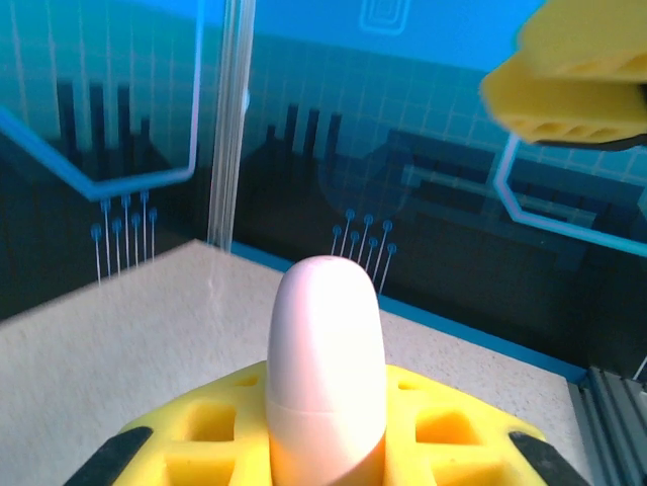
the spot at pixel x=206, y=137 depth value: 740 mm
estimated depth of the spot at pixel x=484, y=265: 663 mm
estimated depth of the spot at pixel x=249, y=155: 783 mm
